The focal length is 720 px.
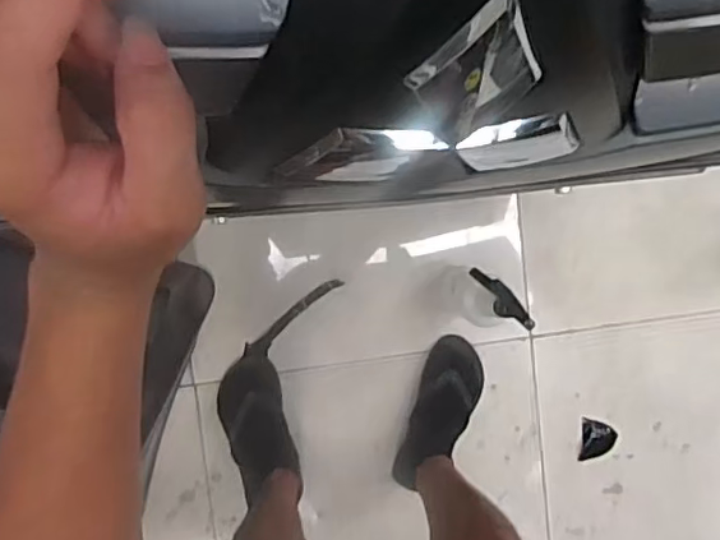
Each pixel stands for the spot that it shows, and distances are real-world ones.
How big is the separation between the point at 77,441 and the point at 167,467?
100.4 centimetres

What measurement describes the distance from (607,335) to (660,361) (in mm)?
117

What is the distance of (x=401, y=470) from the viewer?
1280 mm

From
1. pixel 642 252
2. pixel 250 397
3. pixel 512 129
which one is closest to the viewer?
pixel 512 129

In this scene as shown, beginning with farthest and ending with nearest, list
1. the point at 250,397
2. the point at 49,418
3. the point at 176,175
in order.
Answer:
1. the point at 250,397
2. the point at 49,418
3. the point at 176,175

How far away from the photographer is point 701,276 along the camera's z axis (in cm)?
135.8

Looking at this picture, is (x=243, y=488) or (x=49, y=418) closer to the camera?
(x=49, y=418)

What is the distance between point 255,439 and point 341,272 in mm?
317

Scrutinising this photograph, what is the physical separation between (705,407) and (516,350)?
1.304ft

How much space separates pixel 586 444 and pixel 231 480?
2.126 feet

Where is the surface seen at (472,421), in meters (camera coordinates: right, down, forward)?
(0.197, 0.267, 1.276)

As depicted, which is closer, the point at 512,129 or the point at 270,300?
the point at 512,129

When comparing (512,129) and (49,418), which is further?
(512,129)

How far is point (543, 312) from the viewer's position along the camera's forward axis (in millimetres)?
1313

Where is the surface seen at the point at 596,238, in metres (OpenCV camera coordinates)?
(0.429, -0.059, 1.324)

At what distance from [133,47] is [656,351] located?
1307 mm

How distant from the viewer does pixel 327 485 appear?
1.270 meters

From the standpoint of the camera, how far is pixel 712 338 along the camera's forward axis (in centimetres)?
137.2

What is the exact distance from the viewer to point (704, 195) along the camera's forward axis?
1.350m

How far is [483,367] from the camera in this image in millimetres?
1279

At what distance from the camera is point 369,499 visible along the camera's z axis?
1.280m

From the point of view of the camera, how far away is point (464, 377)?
1.271 m

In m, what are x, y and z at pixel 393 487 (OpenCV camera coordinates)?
(0.058, 0.385, 1.284)
